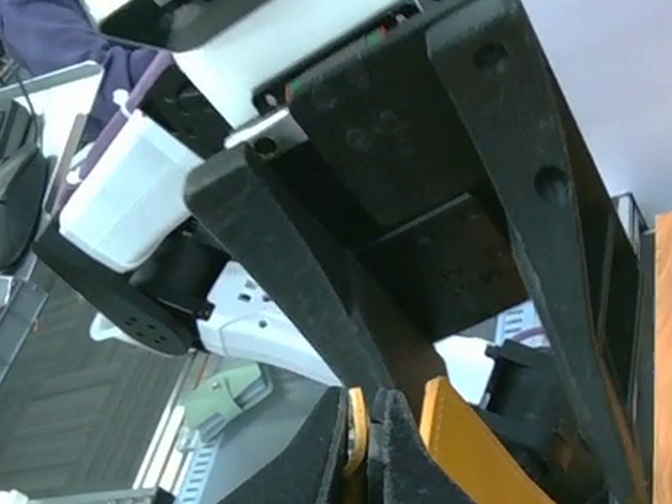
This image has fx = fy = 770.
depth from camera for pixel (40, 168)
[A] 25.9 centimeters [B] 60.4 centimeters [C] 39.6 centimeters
[B] 60.4 centimeters
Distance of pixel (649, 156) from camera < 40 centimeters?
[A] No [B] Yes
[A] No
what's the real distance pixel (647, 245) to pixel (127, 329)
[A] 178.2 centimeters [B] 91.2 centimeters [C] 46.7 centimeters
[C] 46.7 centimeters
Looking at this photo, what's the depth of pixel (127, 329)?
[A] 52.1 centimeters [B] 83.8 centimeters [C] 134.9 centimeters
[A] 52.1 centimeters
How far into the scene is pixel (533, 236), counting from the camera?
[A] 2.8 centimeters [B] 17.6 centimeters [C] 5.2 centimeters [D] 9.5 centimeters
[B] 17.6 centimeters
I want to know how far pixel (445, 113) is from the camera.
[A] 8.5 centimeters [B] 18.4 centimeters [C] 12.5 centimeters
[B] 18.4 centimeters
